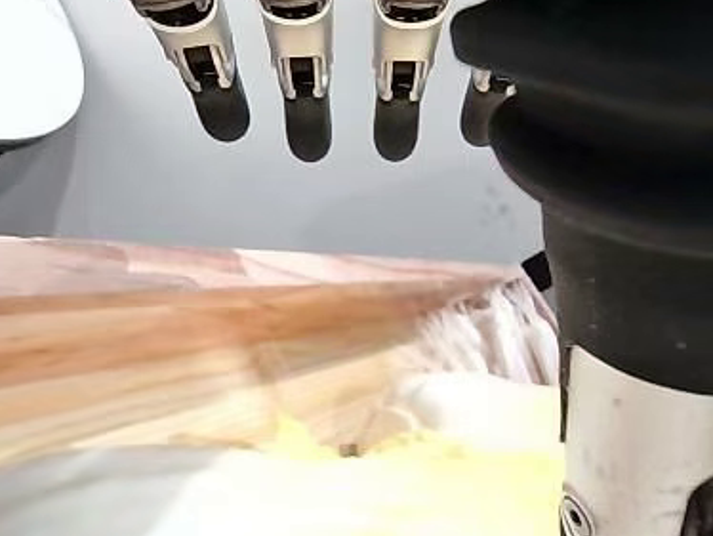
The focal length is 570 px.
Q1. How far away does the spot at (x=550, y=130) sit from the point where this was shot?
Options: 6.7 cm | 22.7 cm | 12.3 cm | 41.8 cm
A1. 6.7 cm

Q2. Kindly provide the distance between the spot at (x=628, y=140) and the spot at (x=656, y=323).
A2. 2.6 cm.

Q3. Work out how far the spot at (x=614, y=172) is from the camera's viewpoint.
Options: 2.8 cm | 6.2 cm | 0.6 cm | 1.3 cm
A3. 6.2 cm

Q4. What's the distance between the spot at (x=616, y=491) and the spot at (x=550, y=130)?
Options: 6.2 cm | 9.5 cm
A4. 6.2 cm

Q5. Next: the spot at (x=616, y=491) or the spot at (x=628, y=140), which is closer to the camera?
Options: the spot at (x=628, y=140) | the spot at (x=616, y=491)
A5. the spot at (x=628, y=140)

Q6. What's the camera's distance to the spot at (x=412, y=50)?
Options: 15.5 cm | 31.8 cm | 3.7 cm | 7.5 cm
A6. 15.5 cm

